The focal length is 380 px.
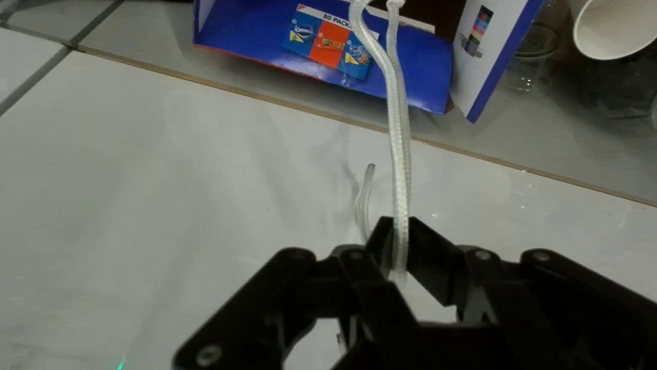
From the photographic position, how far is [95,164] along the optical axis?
26.1 cm

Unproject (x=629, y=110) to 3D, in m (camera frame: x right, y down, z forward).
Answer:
(0.405, -0.104, 0.511)

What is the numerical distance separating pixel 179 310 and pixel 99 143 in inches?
5.66

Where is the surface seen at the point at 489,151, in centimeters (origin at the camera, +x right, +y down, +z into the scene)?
(17.3, -3.9, 40.8)

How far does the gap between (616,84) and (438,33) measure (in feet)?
0.952

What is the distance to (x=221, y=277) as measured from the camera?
0.233 metres

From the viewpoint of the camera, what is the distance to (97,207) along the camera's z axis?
24.0 centimetres

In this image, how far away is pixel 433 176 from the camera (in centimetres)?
35.3

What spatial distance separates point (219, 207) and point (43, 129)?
0.448 feet

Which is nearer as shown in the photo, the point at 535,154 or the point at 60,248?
the point at 60,248

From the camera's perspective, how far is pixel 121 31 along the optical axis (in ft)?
1.203

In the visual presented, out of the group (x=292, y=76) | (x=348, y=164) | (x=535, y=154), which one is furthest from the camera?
(x=535, y=154)

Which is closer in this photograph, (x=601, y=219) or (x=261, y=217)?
(x=261, y=217)

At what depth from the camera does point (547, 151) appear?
0.443 meters

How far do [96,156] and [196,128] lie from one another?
0.075 meters

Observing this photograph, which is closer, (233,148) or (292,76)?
(233,148)

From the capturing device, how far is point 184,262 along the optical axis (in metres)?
0.233

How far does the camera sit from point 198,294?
0.729ft

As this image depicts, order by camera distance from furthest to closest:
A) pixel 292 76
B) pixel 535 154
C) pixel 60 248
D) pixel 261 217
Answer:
pixel 535 154 → pixel 292 76 → pixel 261 217 → pixel 60 248

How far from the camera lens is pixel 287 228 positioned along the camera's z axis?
271mm

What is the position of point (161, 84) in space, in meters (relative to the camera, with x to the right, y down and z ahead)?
(-0.149, -0.091, 0.333)

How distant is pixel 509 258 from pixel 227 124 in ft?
0.859

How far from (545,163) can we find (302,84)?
11.21 inches
